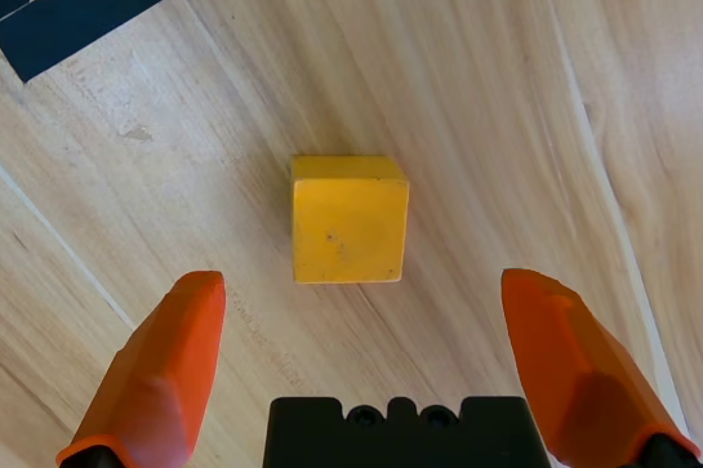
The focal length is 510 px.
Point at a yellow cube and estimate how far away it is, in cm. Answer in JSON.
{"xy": [348, 197], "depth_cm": 17.3}
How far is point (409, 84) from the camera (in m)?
0.20
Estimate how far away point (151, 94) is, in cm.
19.0
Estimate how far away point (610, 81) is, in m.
0.21
